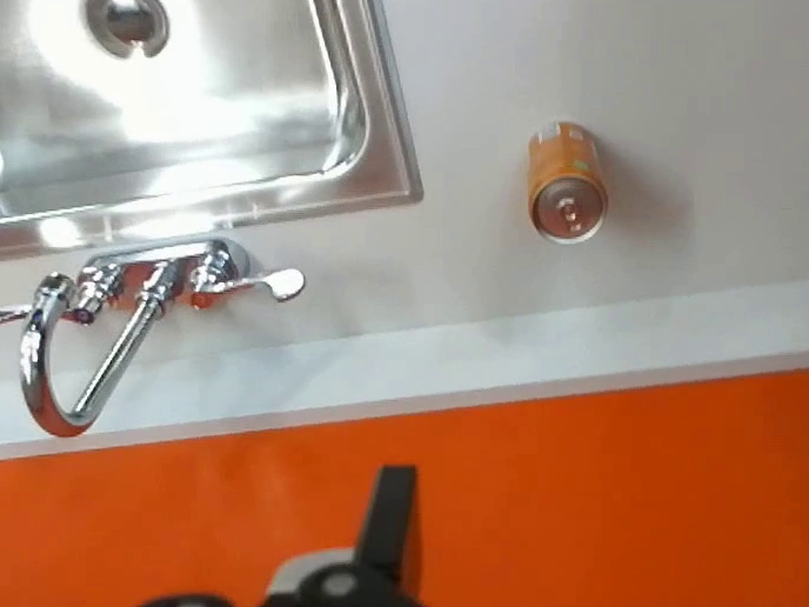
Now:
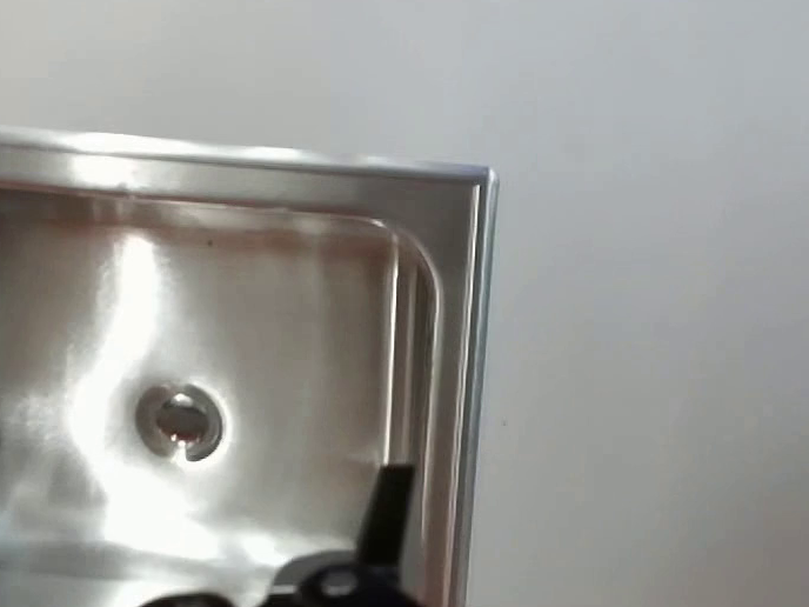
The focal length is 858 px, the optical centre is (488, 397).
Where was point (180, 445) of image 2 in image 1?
[136, 45]
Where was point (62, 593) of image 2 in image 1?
[92, 189]
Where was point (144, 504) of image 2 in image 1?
[127, 104]
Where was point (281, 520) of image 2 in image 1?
[243, 90]
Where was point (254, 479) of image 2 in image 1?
[208, 53]
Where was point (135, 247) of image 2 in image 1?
out of view
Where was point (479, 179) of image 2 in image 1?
out of view
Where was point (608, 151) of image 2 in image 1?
out of view
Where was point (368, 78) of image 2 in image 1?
out of view
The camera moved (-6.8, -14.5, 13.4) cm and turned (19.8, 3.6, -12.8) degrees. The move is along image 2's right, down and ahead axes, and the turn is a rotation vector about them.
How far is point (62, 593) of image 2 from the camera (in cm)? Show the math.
Match in image 1: (92, 189)
Lens distortion: small
With the camera's turn undone = (92, 189) rotated by (-19.8, -3.6, 12.8) degrees = (65, 398)
Parallax in y = 398 − 593 = -195 px
Pixels from centre = 398 − 397 = 1 px
Depth = (focal length × move down − pixels from centre × move ahead) / parallax = (858 × (-14.5) − 1 × 13.4) / (-195) = (-12441 − 13.4) / (-195) = -12454.4 / (-195) = 63.9 cm
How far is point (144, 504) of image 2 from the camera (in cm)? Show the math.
Match in image 1: (127, 104)
Lens distortion: small
With the camera's turn undone = (127, 104) rotated by (-19.8, -3.6, 12.8) degrees = (129, 331)
Parallax in y = 331 − 504 = -173 px
Pixels from centre = 331 − 397 = -66 px
Depth = (focal length × move down − pixels from centre × move ahead) / parallax = (858 × (-14.5) − (-66) × 13.4) / (-173) = (-12441 − (-884.4)) / (-173) = -11556.6 / (-173) = 66.8 cm
